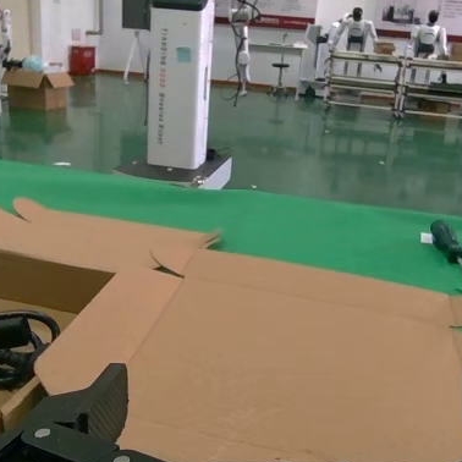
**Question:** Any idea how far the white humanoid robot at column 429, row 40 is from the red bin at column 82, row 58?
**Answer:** 485 cm

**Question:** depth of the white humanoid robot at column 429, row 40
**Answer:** 614 cm

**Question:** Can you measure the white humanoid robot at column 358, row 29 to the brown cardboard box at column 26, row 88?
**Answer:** 410 cm

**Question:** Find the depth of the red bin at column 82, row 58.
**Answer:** 698 cm

